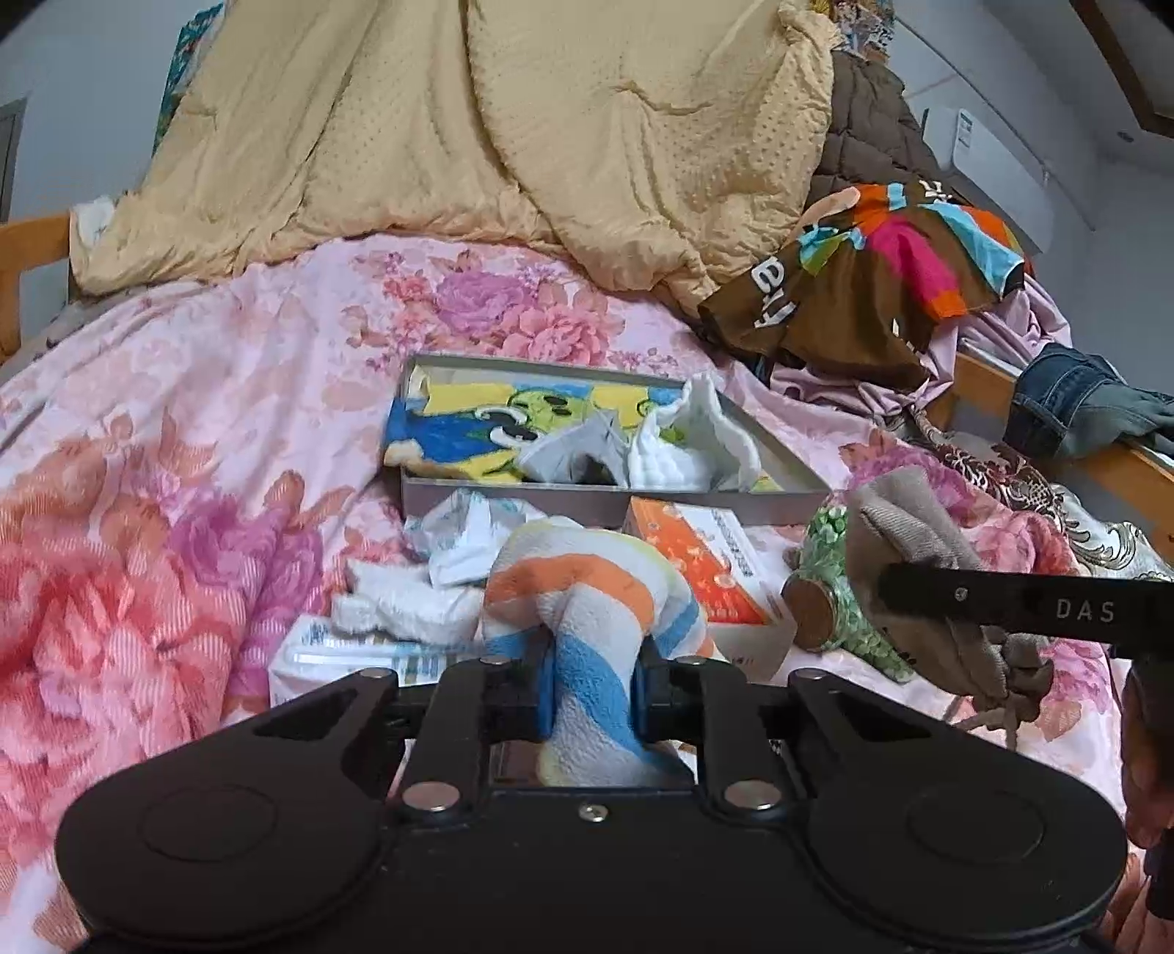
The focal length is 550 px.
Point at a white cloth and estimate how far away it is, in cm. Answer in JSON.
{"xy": [698, 440], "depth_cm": 41.4}
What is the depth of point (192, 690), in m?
0.136
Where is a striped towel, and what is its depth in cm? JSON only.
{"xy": [588, 587], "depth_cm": 12.8}
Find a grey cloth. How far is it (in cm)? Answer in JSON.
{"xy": [573, 451], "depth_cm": 41.0}
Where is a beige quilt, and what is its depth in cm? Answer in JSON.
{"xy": [478, 132], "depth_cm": 74.6}
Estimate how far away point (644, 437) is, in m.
0.414
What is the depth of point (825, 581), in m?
0.319
